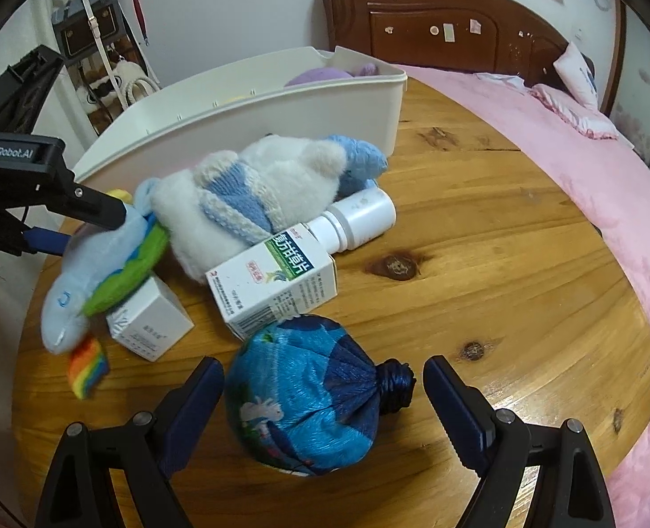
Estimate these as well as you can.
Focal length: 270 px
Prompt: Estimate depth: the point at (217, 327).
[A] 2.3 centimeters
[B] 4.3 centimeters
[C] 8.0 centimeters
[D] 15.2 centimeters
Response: D

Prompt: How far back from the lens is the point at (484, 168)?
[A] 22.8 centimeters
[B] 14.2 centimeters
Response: A

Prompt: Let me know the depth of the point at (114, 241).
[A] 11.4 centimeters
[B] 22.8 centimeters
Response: A

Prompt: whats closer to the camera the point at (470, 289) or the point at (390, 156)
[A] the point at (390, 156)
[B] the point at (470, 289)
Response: B

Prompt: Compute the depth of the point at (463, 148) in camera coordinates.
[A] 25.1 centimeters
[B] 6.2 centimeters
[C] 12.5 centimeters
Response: A

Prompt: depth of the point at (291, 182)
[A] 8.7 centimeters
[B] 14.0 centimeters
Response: B

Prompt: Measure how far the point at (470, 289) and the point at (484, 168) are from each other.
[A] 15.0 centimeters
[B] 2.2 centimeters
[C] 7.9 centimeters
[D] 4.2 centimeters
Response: A

